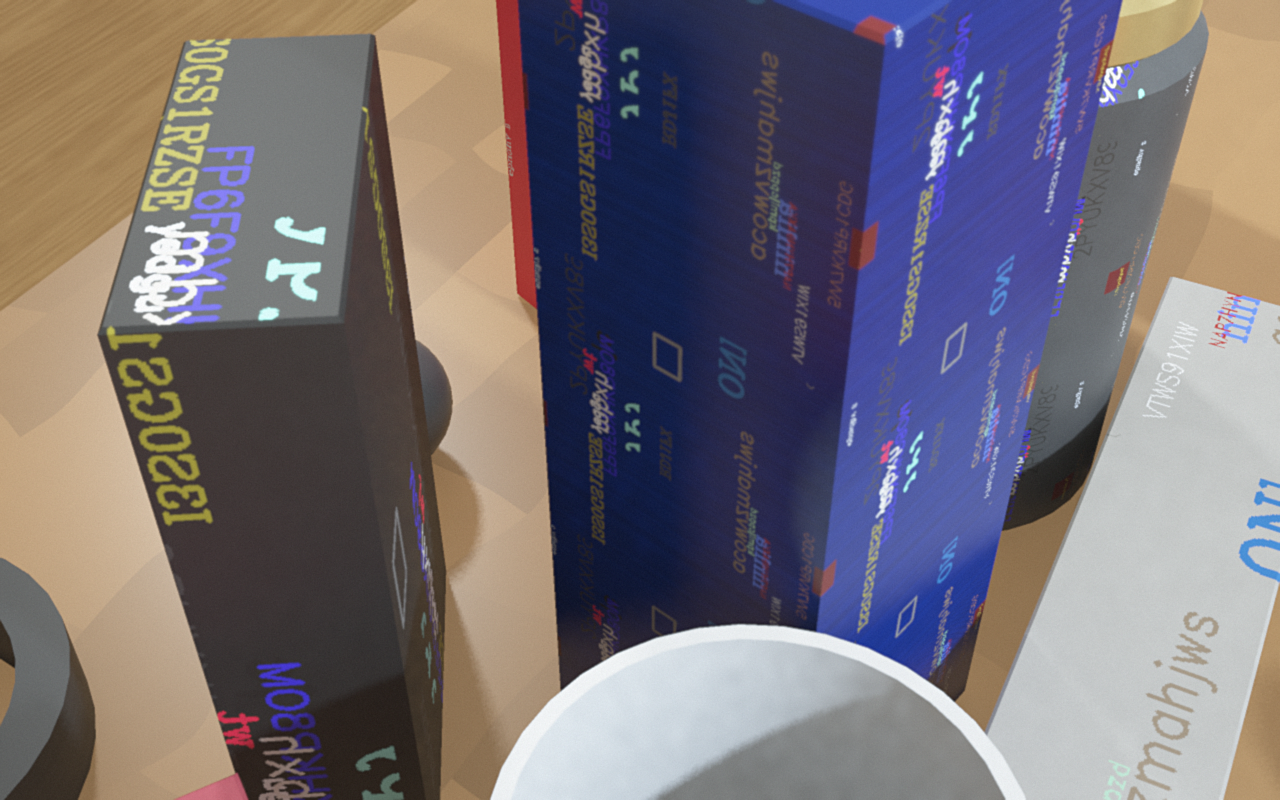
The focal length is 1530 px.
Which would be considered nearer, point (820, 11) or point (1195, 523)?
point (820, 11)

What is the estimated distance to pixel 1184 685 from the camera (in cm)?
31.8

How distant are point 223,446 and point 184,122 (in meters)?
0.062

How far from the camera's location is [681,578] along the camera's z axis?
286 mm

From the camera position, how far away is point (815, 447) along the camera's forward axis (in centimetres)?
23.9

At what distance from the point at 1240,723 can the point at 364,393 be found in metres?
0.191

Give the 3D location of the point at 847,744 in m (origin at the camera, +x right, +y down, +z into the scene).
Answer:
(0.037, 0.061, 0.272)

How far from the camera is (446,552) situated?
0.396m

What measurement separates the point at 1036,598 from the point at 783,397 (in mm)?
174

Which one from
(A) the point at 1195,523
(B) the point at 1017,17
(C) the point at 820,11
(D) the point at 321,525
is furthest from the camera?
(A) the point at 1195,523

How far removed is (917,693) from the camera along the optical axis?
0.825 ft

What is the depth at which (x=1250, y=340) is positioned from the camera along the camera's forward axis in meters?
0.400

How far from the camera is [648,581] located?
294 millimetres

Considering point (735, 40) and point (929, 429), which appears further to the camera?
point (929, 429)

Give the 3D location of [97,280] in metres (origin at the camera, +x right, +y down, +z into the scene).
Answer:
(-0.171, -0.038, 0.482)

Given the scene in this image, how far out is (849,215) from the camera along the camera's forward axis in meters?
0.208

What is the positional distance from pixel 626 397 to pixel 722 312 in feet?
0.118
